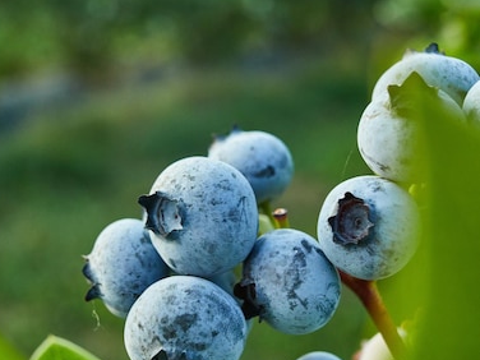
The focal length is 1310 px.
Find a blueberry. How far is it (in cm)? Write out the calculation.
Location: (185, 332)
Opposite edges: (125, 332), (247, 331)
Apparent size = √((247 − 125)² + (332 − 331)²) = 122 px
Physical size ≈ 1.5 cm
Depth = focal length × physical size / apparent size = 1310 × 1.5 / 122 = 16.1 cm
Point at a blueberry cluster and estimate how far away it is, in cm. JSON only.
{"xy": [208, 262], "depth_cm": 16.5}
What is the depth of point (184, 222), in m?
0.17
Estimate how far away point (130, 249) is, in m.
0.17
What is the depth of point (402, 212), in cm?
16.0
